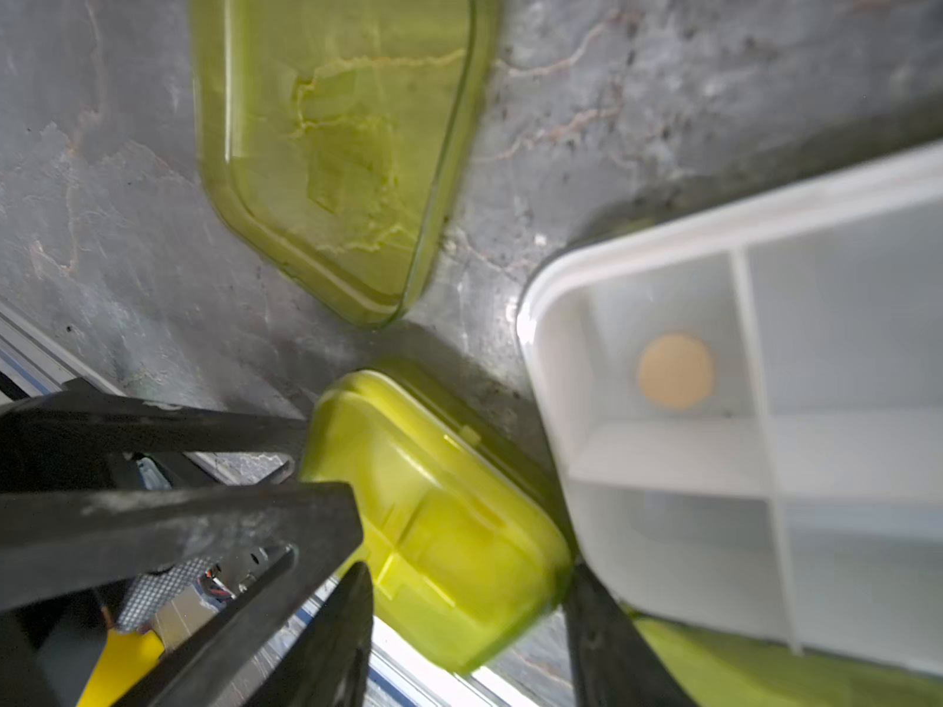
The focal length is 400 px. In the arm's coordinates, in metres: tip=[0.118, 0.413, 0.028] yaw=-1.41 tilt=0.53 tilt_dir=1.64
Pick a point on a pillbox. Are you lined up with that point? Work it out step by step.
Pillbox: at (437, 508)
Spot straight below the gripper: (476, 580)
Error right in the picture ≈ -0.009 m
Error up in the picture ≈ 0.018 m
Picture right, in the arm's axes = (cos(yaw), sin(yaw)) = (cos(-1.41), sin(-1.41)) = (0.160, -0.987)
Picture up, in the arm's axes = (-sin(yaw), cos(yaw)) = (0.987, 0.160)
Move = error right × picture right + error up × picture up = -0.009 × (0.160, -0.987) + 0.018 × (0.987, 0.160) = (0.016, 0.012) m
New position = tip + move = (0.118, 0.413) + (0.016, 0.012) = (0.134, 0.425) m
Distance to move = √(0.016² + 0.012²) = 0.02000 m
Lined up (within 0.02 m)? 0.02000 ≥ 0.02, so no
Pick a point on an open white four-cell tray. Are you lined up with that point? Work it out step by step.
Open white four-cell tray: at (787, 429)
Spot straight below the gripper: (476, 580)
Error right in the picture ≈ 0.050 m
Error up in the picture ≈ 0.048 m
Picture right, in the arm's axes = (cos(yaw), sin(yaw)) = (cos(-1.41), sin(-1.41)) = (0.160, -0.987)
Picture up, in the arm's axes = (-sin(yaw), cos(yaw)) = (0.987, 0.160)
Move = error right × picture right + error up × picture up = 0.050 × (0.160, -0.987) + 0.048 × (0.987, 0.160) = (0.055, -0.042) m
New position = tip + move = (0.118, 0.413) + (0.055, -0.042) = (0.173, 0.371) m
Distance to move = √(0.055² + (-0.042)²) = 0.069 m
Lined up (within 0.02 m)? 0.069 ≥ 0.02, so no
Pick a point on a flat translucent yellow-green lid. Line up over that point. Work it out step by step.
Flat translucent yellow-green lid: at (333, 154)
Spot straight below the gripper: (476, 580)
Error right in the picture ≈ -0.048 m
Error up in the picture ≈ 0.087 m
Picture right, in the arm's axes = (cos(yaw), sin(yaw)) = (cos(-1.41), sin(-1.41)) = (0.160, -0.987)
Picture up, in the arm's axes = (-sin(yaw), cos(yaw)) = (0.987, 0.160)
Move = error right × picture right + error up × picture up = -0.048 × (0.160, -0.987) + 0.087 × (0.987, 0.160) = (0.078, 0.061) m
New position = tip + move = (0.118, 0.413) + (0.078, 0.061) = (0.196, 0.474) m
Distance to move = √(0.078² + 0.061²) = 0.099 m
Lined up before moving (within 0.02 m)? 0.099 ≥ 0.02, so no
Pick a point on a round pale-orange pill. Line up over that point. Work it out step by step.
Round pale-orange pill: at (676, 370)
Spot straight below the gripper: (476, 580)
Error right in the picture ≈ 0.032 m
Error up in the picture ≈ 0.054 m
Picture right, in the arm's axes = (cos(yaw), sin(yaw)) = (cos(-1.41), sin(-1.41)) = (0.160, -0.987)
Picture up, in the arm's axes = (-sin(yaw), cos(yaw)) = (0.987, 0.160)
Move = error right × picture right + error up × picture up = 0.032 × (0.160, -0.987) + 0.054 × (0.987, 0.160) = (0.058, -0.023) m
New position = tip + move = (0.118, 0.413) + (0.058, -0.023) = (0.176, 0.390) m
Distance to move = √(0.058² + (-0.023)²) = 0.062 m
Lined up before moving (within 0.02 m)? 0.062 ≥ 0.02, so no
